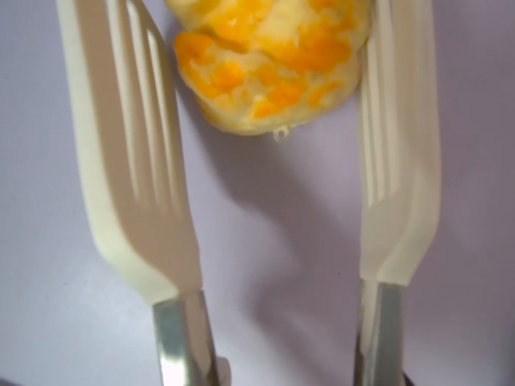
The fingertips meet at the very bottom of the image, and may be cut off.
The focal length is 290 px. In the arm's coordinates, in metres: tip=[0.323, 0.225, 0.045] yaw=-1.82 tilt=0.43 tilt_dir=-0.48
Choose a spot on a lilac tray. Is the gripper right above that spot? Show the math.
Lilac tray: at (12, 332)
Where the gripper would land: (276, 326)
Gap right in the picture ≈ -0.107 m
Gap up in the picture ≈ 0.002 m
Picture right, in the arm's axes = (cos(yaw), sin(yaw)) = (cos(-1.82), sin(-1.82)) = (-0.247, -0.969)
Picture up, in the arm's axes = (-sin(yaw), cos(yaw)) = (0.969, -0.247)
Move = gap right * picture right + gap up * picture up = -0.107 * (-0.247, -0.969) + 0.002 * (0.969, -0.247) = (0.028, 0.103) m
Goal = tip + move = (0.323, 0.225) + (0.028, 0.103) = (0.351, 0.328) m
Distance to move = sqrt(0.028^2 + 0.103^2) = 0.107 m
Lined up (within 0.02 m)? 0.107 >= 0.02, so no
